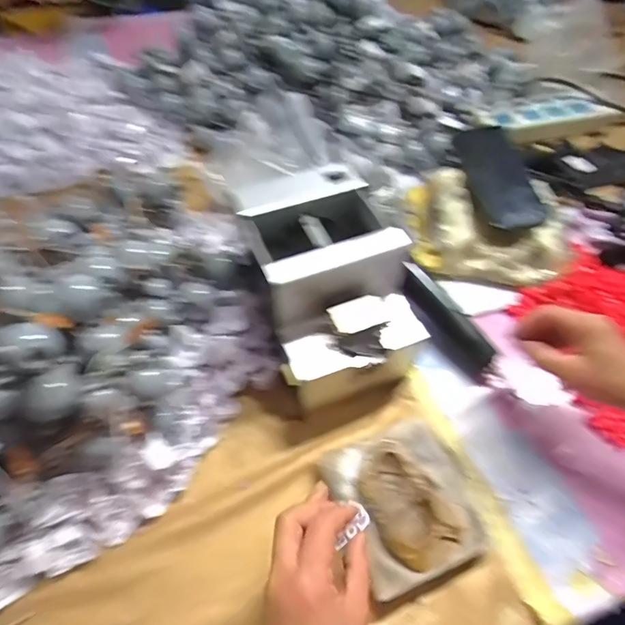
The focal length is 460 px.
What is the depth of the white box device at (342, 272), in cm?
40.8
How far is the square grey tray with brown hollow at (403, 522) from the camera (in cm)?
38.2
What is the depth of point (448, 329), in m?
0.474
